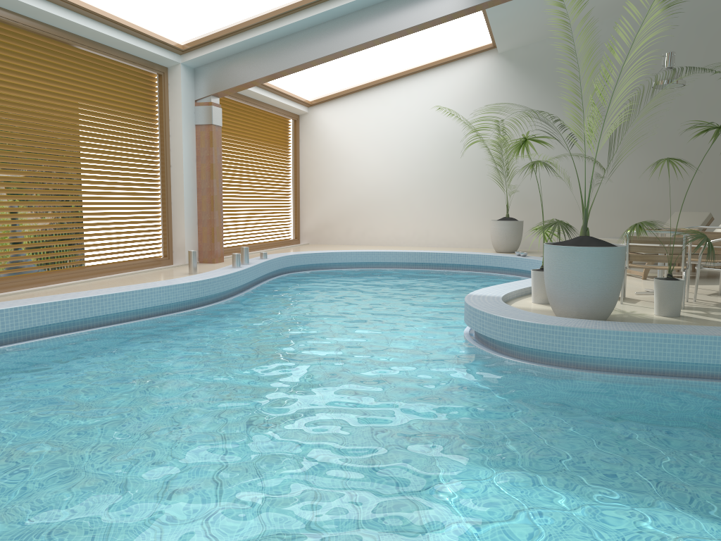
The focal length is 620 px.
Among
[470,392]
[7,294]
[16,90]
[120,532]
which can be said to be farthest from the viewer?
[16,90]

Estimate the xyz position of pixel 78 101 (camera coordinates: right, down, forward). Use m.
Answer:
(-3.65, -2.19, 8.08)

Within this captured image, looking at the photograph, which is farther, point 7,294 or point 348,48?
point 348,48

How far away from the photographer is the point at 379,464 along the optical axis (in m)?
2.98

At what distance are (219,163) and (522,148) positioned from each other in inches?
210

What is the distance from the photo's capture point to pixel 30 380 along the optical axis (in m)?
4.36

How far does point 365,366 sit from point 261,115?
31.8 feet

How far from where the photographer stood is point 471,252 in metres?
11.6

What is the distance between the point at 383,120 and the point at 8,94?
27.8 ft

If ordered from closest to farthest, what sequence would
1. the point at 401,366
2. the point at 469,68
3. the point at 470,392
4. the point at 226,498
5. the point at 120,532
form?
the point at 120,532 < the point at 226,498 < the point at 470,392 < the point at 401,366 < the point at 469,68

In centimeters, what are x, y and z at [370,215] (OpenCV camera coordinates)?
(22, -125, 1435)

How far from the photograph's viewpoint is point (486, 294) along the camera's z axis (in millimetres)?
6223

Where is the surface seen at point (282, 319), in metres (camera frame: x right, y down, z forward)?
(-0.83, 0.52, 6.67)

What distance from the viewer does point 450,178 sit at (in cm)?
1375

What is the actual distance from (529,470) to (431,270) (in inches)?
346

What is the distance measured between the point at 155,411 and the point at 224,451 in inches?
31.5

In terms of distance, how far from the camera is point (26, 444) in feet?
10.5

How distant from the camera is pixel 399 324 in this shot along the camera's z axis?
253 inches

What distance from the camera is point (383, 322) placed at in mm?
6500

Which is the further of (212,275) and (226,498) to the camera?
(212,275)

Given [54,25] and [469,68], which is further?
[469,68]

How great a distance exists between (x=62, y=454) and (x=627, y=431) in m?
2.96

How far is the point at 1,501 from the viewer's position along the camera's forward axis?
260 centimetres
